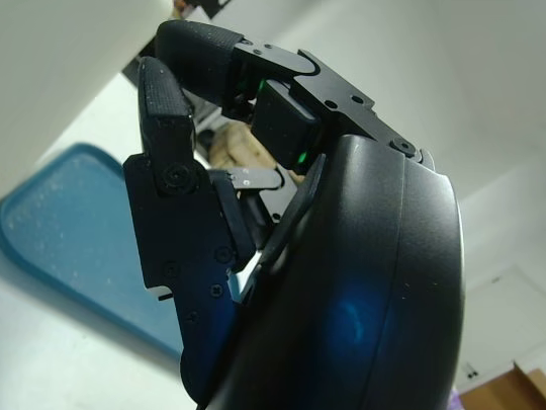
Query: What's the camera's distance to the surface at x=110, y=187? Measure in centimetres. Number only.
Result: 24.4
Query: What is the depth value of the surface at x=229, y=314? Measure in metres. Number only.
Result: 0.072
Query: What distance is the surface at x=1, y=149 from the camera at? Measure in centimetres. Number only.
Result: 13.8
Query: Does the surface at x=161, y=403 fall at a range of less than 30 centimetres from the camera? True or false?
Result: true
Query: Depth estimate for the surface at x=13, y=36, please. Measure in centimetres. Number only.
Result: 10.8
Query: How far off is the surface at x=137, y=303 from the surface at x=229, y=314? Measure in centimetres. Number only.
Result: 16.0
